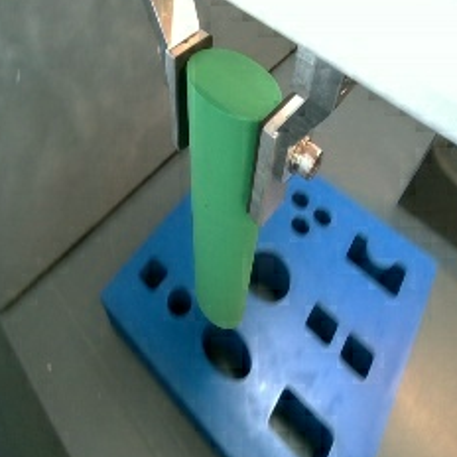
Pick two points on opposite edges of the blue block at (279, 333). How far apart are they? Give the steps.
True size ≈ 23.0 cm
Endpoints: (197, 425), (378, 223)
Size in pixels = √((378 - 197)² + (425 - 223)²) = 271 px
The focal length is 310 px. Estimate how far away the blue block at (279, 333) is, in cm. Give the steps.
Depth = focal length · true size / size in pixels = 310 · 23.0 / 271 = 26.3 cm
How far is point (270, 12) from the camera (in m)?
0.08
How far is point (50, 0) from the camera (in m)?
0.32
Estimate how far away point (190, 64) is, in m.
0.13
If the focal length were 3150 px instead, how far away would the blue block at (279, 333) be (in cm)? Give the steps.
Depth = focal length · true size / size in pixels = 3150 · 23.0 / 271 = 267.3 cm
